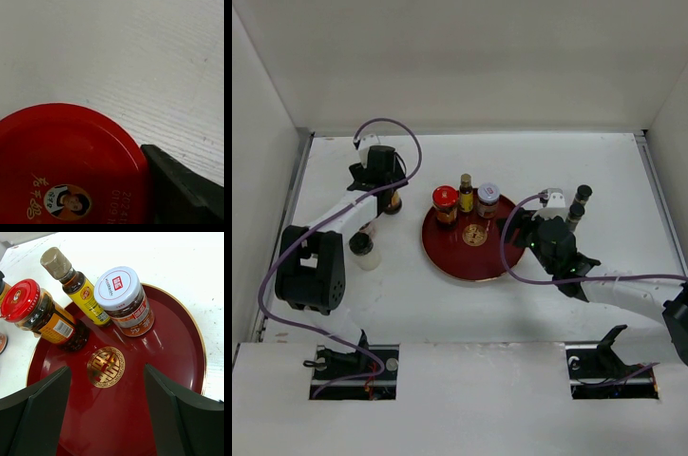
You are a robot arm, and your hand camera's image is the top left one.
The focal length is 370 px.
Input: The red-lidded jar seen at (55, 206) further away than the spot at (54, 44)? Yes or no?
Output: No
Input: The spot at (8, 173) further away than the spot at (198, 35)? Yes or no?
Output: No
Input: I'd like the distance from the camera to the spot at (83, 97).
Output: 259 mm
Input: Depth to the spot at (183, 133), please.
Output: 273 mm
